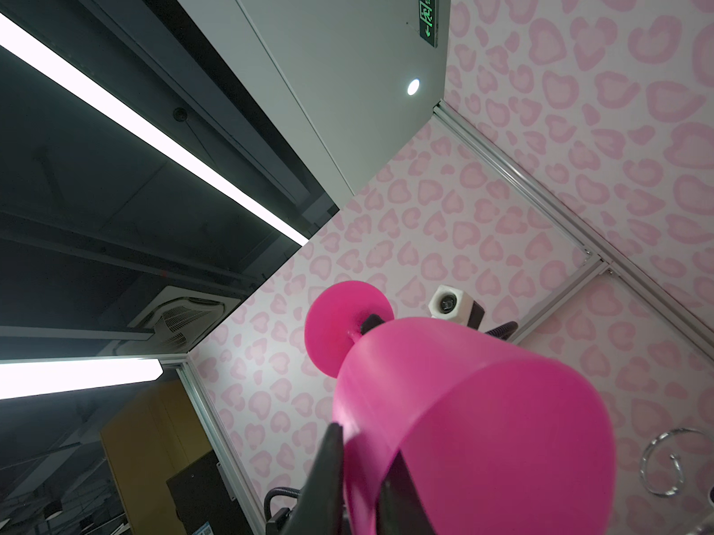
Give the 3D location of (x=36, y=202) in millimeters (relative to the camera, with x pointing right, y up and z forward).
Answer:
(-2212, 422, 2070)

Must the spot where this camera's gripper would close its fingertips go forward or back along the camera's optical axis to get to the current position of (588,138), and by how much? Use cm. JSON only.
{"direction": "forward", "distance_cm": 45.4}

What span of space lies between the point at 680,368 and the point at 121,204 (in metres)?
3.306

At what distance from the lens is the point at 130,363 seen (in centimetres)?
72.4

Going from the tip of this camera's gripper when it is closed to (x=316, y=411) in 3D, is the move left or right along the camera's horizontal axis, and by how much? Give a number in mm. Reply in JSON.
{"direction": "left", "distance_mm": 107}

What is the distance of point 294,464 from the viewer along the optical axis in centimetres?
78.3

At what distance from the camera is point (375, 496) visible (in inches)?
2.69

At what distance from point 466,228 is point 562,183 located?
22.3 cm

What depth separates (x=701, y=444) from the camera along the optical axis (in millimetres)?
589

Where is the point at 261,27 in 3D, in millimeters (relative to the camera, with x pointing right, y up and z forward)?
(-466, 1097, 1466)

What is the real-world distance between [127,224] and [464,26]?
9.960 feet

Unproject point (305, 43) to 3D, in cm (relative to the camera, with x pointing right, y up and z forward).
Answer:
(-28.0, 115.2, 165.2)

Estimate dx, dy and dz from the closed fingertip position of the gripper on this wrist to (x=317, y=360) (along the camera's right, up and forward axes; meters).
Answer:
(-0.035, -0.027, 0.175)

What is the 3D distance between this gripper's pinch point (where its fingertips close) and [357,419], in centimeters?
0.9

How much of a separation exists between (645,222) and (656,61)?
282mm

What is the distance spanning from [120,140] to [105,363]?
214.5cm

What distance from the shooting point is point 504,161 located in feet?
2.515

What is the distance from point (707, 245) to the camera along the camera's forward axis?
48.9 centimetres

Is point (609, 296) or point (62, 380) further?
point (609, 296)

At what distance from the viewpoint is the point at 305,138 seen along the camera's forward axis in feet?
6.962

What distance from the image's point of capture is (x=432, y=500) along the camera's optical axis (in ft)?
0.385

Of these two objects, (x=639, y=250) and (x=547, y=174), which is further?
(x=547, y=174)

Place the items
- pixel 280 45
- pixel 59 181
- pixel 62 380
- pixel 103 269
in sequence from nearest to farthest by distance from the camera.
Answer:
pixel 62 380 → pixel 280 45 → pixel 59 181 → pixel 103 269

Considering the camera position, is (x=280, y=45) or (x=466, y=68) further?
(x=280, y=45)

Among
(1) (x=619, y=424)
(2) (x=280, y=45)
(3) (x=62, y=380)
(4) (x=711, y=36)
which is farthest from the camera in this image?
(2) (x=280, y=45)

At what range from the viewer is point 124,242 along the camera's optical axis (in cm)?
210.5

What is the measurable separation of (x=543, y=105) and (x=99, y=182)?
2873mm
